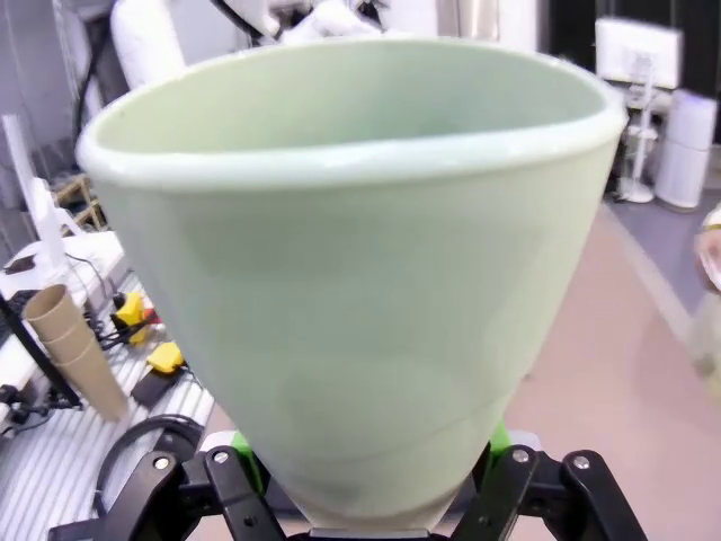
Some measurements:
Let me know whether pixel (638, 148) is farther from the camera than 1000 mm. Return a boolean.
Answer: True
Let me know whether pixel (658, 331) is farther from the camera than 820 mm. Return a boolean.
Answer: False
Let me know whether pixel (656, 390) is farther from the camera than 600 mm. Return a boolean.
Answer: False
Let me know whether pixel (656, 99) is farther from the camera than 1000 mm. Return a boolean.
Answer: True
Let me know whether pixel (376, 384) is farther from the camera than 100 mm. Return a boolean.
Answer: False
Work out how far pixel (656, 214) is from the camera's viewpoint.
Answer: 89.6 in
